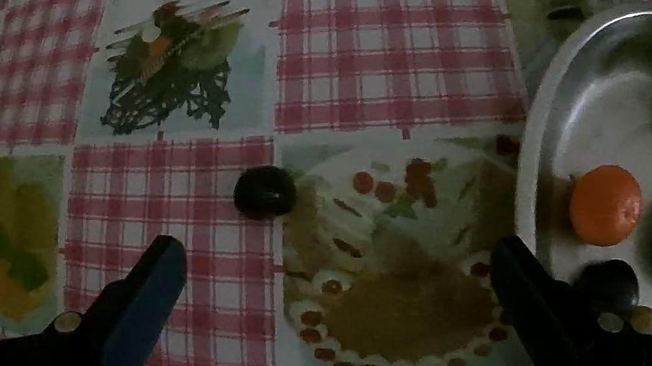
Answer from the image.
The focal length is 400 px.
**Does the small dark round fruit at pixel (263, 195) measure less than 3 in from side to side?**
yes

